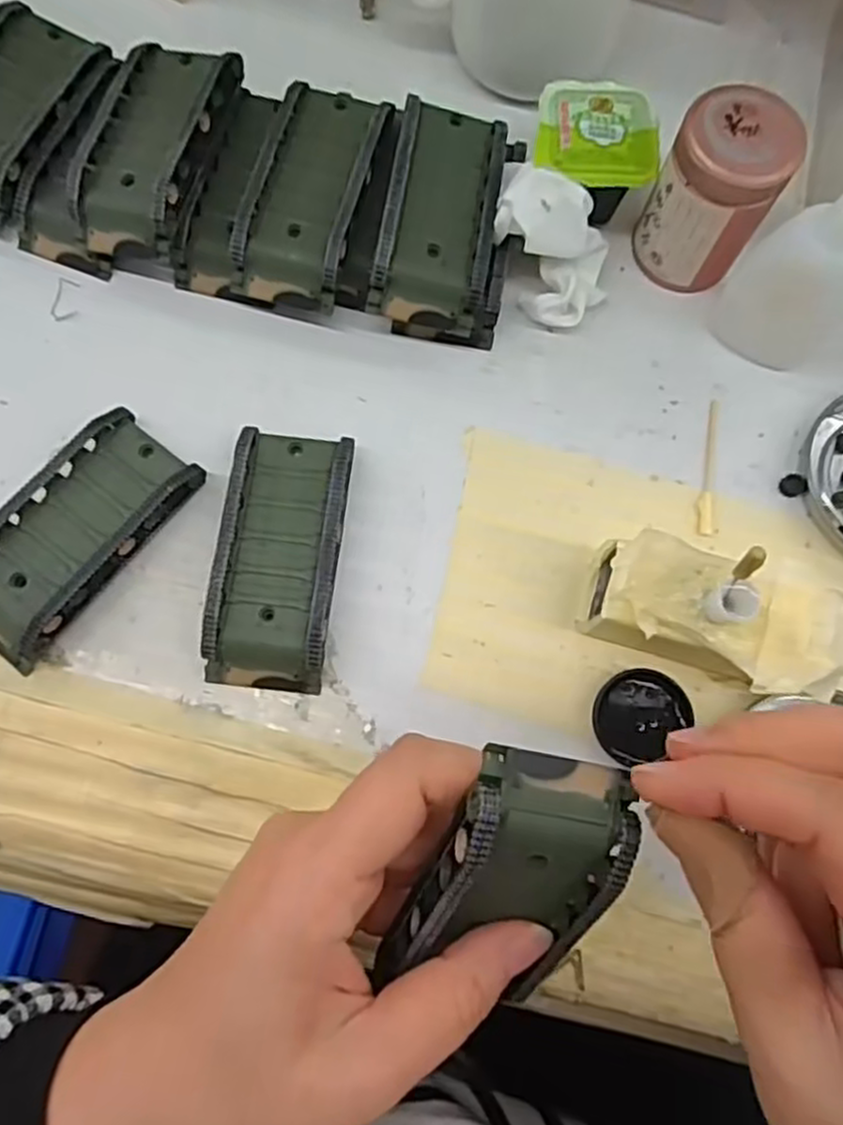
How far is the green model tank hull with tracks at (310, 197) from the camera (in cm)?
31.4
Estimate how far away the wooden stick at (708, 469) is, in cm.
30.4
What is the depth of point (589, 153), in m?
0.298
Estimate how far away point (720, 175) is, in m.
0.278
